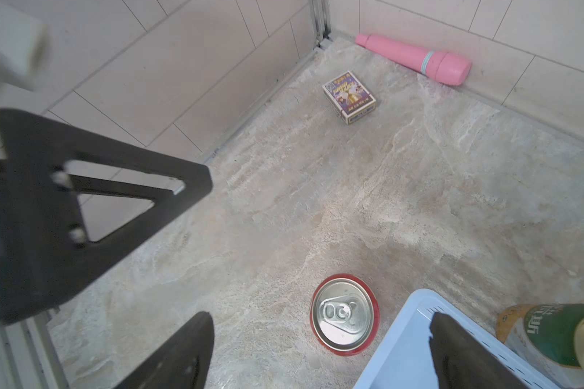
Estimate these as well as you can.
1. Compute the distance along the gripper's forward axis from the finger tips to the green can. (in cm)
5.0
2. Vertically, in the tool's frame, how far is it from the tool tip's line to the green can (cm)?
down 9.0
3. For the next grasp on the green can, shift left or shift right?
right
